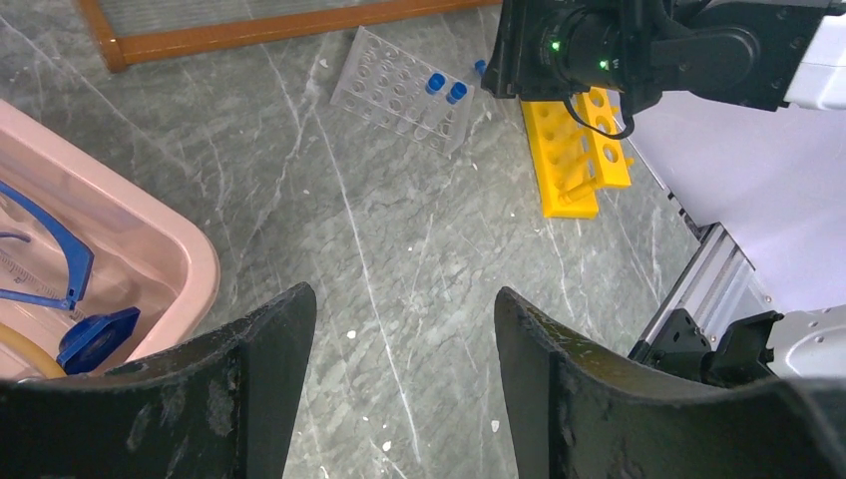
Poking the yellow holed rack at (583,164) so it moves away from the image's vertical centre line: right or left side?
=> left
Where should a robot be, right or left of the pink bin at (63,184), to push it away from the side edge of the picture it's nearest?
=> left
